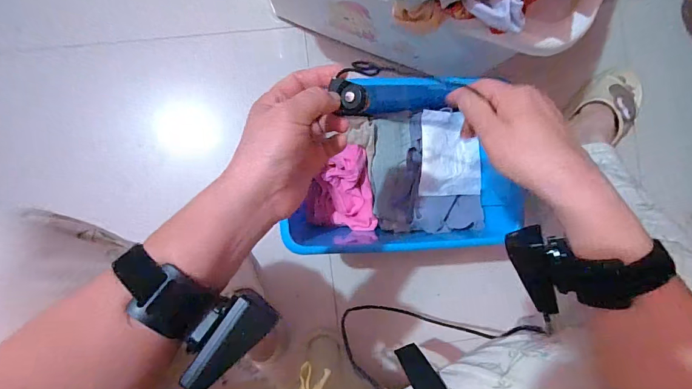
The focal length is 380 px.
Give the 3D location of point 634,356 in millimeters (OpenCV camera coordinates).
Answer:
(204, 115, 267)

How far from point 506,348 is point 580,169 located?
21.0 cm

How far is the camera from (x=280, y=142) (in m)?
0.258

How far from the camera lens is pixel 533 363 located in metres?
0.349

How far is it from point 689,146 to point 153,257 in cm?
95.4

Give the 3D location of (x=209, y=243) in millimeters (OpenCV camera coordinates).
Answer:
(-89, 32, 245)

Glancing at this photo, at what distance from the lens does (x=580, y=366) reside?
31.0 centimetres

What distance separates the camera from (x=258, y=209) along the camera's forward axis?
0.261m

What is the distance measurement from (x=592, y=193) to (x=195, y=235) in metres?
0.272

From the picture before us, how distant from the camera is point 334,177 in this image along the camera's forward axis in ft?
1.982

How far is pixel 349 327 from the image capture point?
2.197 feet

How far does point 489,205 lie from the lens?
55.8cm

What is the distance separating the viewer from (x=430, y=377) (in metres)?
0.421

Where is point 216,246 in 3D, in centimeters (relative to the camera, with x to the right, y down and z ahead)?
(-8.6, 3.4, 24.7)

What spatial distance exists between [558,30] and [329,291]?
1.659 ft

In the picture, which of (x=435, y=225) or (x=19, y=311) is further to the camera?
(x=435, y=225)

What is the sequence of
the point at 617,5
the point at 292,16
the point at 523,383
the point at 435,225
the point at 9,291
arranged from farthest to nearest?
the point at 617,5 → the point at 292,16 → the point at 435,225 → the point at 523,383 → the point at 9,291

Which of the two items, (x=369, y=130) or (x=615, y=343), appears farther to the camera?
(x=369, y=130)

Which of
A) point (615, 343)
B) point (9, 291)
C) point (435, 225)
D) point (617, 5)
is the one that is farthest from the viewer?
point (617, 5)

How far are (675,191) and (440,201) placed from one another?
0.574 meters

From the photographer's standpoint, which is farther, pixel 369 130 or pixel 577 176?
pixel 369 130

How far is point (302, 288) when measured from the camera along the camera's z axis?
0.652 metres
